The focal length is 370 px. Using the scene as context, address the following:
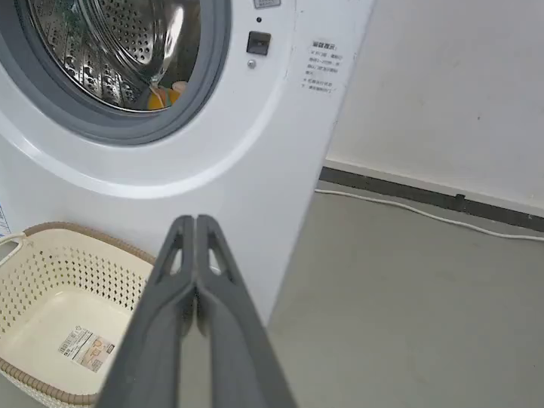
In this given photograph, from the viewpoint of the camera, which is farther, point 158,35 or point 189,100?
point 158,35

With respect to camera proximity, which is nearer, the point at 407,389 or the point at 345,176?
the point at 407,389

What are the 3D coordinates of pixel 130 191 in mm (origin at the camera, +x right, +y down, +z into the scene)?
(-210, -20, 530)

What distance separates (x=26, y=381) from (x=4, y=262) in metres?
0.23

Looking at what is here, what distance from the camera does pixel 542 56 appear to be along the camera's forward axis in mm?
842

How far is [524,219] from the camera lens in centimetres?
104.8

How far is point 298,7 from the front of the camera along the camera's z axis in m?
0.35

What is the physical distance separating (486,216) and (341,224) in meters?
0.37

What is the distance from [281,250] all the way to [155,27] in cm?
56.7

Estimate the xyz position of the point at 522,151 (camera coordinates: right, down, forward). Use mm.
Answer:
(555, -119, 961)

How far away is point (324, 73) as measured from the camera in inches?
15.06

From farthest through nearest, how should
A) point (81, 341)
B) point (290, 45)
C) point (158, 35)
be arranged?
point (158, 35), point (81, 341), point (290, 45)

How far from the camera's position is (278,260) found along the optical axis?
544mm

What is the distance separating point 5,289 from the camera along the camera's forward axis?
52.0cm

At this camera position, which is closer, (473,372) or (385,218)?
(473,372)

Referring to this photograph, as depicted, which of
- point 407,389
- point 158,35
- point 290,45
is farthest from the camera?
point 158,35

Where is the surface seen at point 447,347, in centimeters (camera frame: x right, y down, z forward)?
(31.0, 25.8, 74.1)

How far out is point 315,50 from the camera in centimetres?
37.1

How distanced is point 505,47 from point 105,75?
0.83 metres

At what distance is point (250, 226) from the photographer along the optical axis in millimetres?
516

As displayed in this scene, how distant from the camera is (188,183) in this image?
50.1cm

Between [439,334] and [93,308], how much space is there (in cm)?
64.3

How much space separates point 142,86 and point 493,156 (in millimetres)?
830
